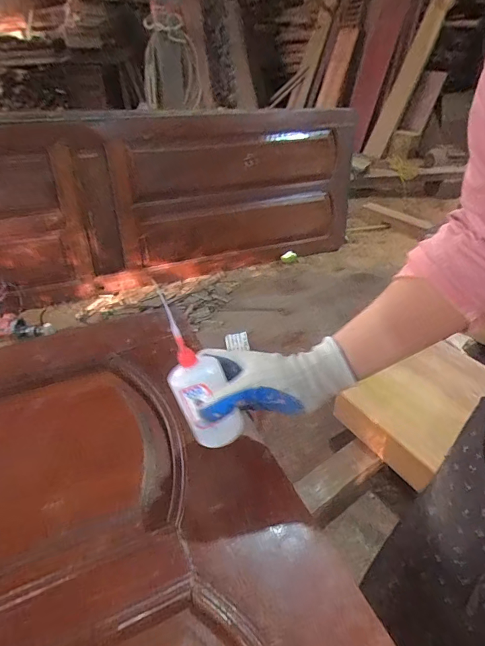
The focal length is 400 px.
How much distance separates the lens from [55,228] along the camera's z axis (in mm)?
2047

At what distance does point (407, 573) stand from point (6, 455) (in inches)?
19.36

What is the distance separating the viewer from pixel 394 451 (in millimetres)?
1184

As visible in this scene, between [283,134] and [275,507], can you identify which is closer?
[275,507]

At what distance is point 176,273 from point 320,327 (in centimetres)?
92.7

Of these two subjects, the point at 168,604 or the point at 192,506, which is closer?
the point at 168,604

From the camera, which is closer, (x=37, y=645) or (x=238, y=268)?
(x=37, y=645)

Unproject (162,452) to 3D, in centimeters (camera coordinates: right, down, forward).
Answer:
(-9.5, 15.4, 47.7)

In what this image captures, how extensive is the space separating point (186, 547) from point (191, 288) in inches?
75.92

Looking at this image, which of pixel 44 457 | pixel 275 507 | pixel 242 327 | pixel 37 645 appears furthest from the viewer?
pixel 242 327

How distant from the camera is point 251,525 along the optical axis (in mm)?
399

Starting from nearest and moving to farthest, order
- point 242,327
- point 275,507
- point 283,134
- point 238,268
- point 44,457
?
1. point 275,507
2. point 44,457
3. point 242,327
4. point 283,134
5. point 238,268

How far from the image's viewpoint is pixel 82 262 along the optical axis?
2.180 m

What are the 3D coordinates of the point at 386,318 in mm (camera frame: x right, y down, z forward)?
(137, -4, 382)

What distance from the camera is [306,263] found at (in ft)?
8.298

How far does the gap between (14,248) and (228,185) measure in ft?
3.725

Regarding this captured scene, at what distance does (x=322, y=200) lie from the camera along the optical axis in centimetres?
246.9

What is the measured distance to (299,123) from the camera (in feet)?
7.197

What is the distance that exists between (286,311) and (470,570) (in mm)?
1696

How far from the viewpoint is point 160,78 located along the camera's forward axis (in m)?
1.899

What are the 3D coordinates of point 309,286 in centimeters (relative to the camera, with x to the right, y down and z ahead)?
(38.2, -20.9, 228.4)

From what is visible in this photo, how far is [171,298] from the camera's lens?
2.190 meters

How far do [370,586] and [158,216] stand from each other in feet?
6.628
